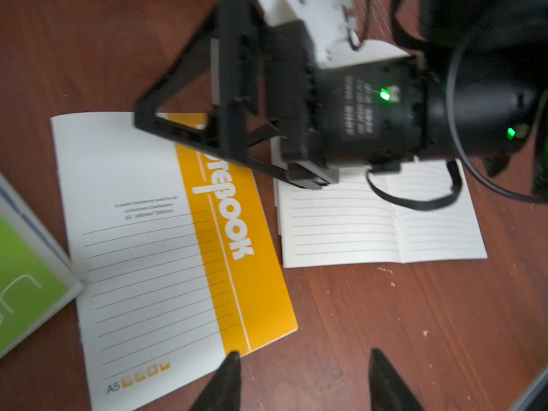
**If the hand keeps moving straight where it points, how far until the fingertips are level with the notebook at 186,296?
Options: 5.1cm | 9.1cm | 2.8cm**
9.1cm

**How far are the pincers' tips from the lined page at 336,224?
Options: 8.6cm | 17.7cm | 4.2cm**
17.7cm

**The notebook at 186,296, left or right of the fingertips, and how much?
Options: right: 9.1cm | left: 9.1cm**
left: 9.1cm

